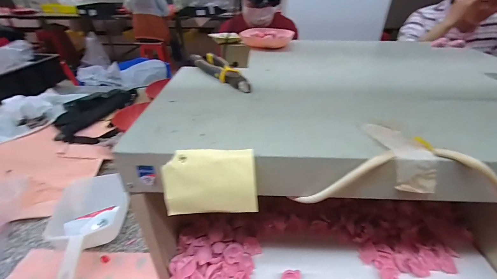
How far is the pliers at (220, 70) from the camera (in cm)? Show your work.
Opposite edges: (190, 55), (250, 91)
Actual size across the view ≈ 13.1 cm
Apparent size = √((250 - 190)² + (91 - 55)²) = 70 px
Focal length ≈ 250 px
Depth = focal length · actual size / apparent size = 250 · 13.1 / 70 = 46.8 cm
